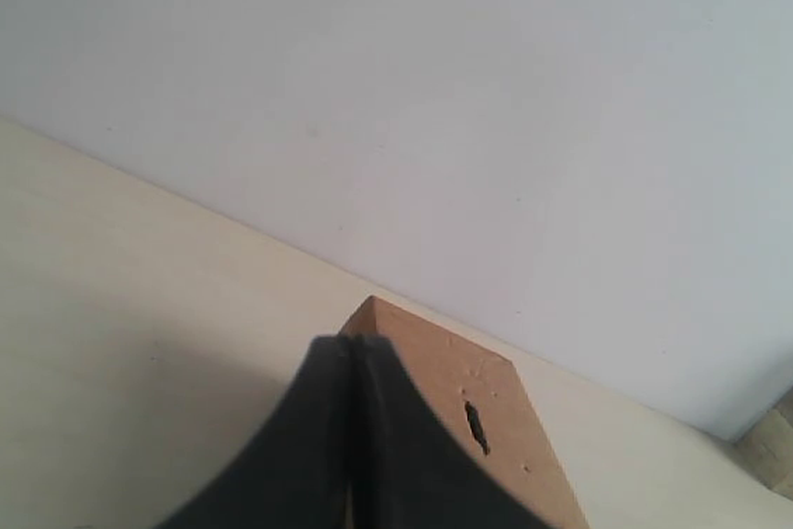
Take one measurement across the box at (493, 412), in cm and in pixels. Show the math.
Physical size ≈ 17.5 cm
Opposite edges: (372, 296), (570, 486)
Size in pixels = √((570 - 372)² + (486 - 296)²) = 274 px
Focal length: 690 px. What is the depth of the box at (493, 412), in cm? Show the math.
Distance = focal length · physical size / size in pixels = 690 · 17.5 / 274 = 44.1 cm
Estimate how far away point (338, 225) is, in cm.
73.2
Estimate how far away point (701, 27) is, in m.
0.664
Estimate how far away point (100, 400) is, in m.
0.425
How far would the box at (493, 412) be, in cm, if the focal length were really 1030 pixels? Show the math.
Distance = focal length · physical size / size in pixels = 1030 · 17.5 / 274 = 65.8 cm
